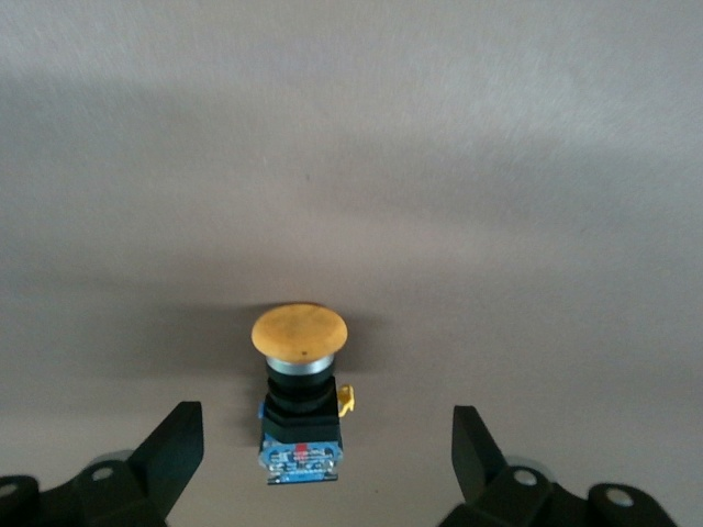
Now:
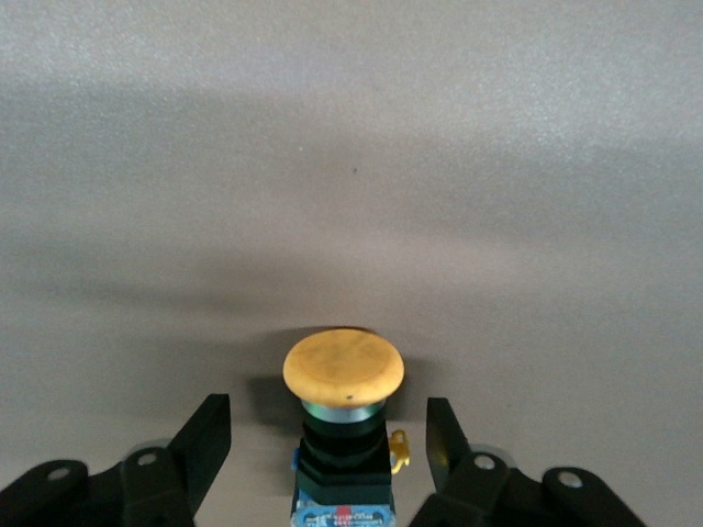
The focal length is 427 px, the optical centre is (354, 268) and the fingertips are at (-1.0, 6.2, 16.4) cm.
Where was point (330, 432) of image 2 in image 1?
[290, 383]
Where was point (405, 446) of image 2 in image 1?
[350, 396]
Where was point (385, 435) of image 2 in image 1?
[334, 386]
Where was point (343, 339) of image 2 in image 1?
[299, 312]
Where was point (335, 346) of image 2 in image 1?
[293, 317]
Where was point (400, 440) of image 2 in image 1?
[346, 392]
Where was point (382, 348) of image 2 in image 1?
[330, 317]
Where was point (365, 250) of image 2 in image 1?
[317, 241]
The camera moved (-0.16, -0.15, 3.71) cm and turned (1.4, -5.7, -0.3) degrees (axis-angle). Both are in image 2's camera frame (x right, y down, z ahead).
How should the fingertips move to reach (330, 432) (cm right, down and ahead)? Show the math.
In image 1: (290, 383)
Lens distortion: small
Corrected for the turn = (290, 383) rotated by (-1.4, 5.7, 0.3) degrees = (332, 393)
Disparity in y = 393 - 432 = -39 px
Pixels from centre = 393 - 268 = 125 px
Depth = (focal length * move down - pixels from centre * move ahead) / disparity = (427 * (-0.15) - 125 * 3.71) / (-39) = (-64.05 - 463.75) / (-39) = -527.8 / (-39) = 13.5 cm
Right of the camera = (x - centre x) * depth / focal length = (330 - 354) * 13.5 / 427 = -0.8 cm
Down from the camera = (y - centre y) * depth / focal length = (432 - 268) * 13.5 / 427 = 5.2 cm
Offset = (right, down, depth) - fingertips = (-0.8, 5.2, 13.5) - (-1.0, 6.2, 16.4) = (0.2, -1.0, -2.9) cm
Would closing now pinch that exact spot? maybe
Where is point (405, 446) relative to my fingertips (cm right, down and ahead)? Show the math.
In image 1: (350, 396)
Lens distortion: small
Corrected for the turn = (350, 396) rotated by (-1.4, 5.7, 0.3) degrees = (392, 408)
Disparity in y = 408 - 446 = -38 px
Pixels from centre = 408 - 268 = 140 px
Depth = (focal length * move down - pixels from centre * move ahead) / disparity = (427 * (-0.15) - 140 * 3.71) / (-38) = (-64.05 - 519.4) / (-38) = -583.45 / (-38) = 15.4 cm
Right of the camera = (x - centre x) * depth / focal length = (405 - 354) * 15.4 / 427 = 1.8 cm
Down from the camera = (y - centre y) * depth / focal length = (446 - 268) * 15.4 / 427 = 6.4 cm
Offset = (right, down, depth) - fingertips = (1.8, 6.4, 15.4) - (-1.0, 6.2, 16.4) = (2.8, 0.2, -1.0) cm
Would closing now pinch that exact spot? maybe
